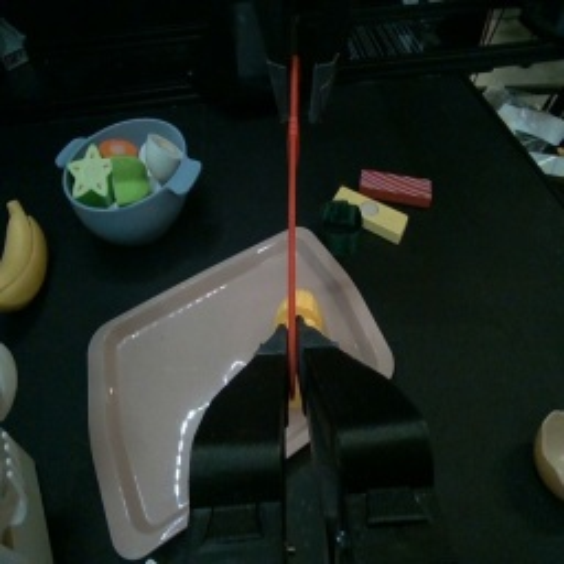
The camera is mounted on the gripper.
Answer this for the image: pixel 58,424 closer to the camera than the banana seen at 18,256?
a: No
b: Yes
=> b
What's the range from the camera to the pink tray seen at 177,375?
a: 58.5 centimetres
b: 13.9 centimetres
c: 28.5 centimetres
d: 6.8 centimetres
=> c
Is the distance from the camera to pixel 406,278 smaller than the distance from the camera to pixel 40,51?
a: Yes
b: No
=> a
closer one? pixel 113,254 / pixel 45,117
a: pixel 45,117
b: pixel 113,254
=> b
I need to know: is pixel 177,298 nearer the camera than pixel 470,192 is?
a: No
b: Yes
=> b
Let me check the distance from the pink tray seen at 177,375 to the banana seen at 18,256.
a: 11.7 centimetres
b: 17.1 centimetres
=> b
